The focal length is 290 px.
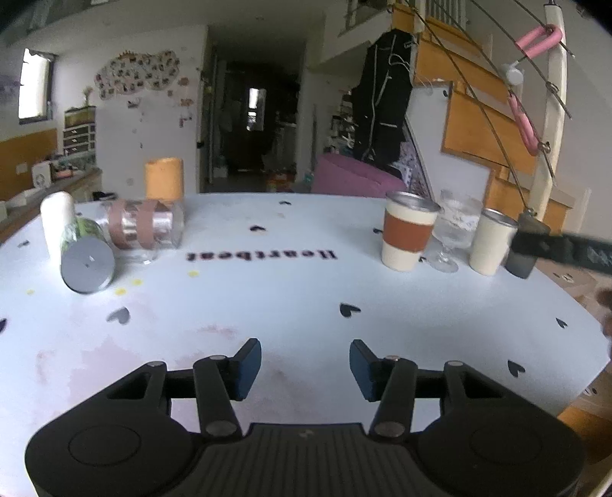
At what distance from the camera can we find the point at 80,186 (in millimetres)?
1815

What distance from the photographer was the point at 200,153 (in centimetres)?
250.0

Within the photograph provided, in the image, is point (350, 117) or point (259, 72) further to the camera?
point (259, 72)

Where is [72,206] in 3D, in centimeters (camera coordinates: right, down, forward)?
(-34.5, -10.8, 30.7)

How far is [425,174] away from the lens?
88.3cm

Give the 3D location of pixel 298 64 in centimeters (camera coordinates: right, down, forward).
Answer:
(-9.7, -293.1, 309.3)

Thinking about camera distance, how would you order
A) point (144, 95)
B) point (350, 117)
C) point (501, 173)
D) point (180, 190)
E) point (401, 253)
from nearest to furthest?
point (401, 253) → point (180, 190) → point (501, 173) → point (350, 117) → point (144, 95)

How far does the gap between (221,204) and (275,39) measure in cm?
298.9

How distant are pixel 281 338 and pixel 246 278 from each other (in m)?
0.109

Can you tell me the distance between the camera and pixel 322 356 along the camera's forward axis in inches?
9.64

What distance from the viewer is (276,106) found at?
380.8cm

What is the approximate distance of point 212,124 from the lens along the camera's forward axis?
3.148m

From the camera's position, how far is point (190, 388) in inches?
3.62

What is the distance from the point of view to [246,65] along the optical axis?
3329 mm

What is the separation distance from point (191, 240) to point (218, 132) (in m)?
3.733

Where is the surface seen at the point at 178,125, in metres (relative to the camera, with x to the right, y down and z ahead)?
(-1.198, -1.447, 2.219)

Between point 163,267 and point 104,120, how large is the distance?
9.275 feet

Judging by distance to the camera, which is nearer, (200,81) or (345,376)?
(345,376)

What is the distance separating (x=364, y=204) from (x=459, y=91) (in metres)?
0.513

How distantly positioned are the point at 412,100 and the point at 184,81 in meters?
2.226

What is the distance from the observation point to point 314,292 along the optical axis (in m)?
0.329

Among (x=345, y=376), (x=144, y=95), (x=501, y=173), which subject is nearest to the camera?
(x=345, y=376)

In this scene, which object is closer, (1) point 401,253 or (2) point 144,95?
(1) point 401,253
